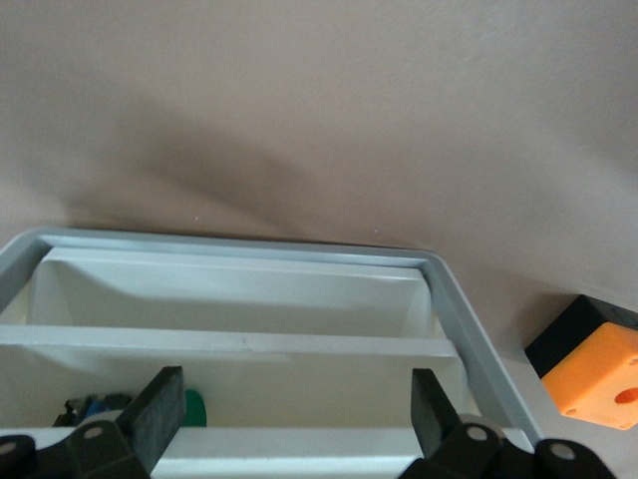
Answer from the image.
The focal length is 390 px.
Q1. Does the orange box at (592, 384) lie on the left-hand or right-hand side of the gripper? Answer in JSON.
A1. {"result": "right"}

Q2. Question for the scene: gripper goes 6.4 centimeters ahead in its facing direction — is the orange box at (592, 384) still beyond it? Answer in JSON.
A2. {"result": true}

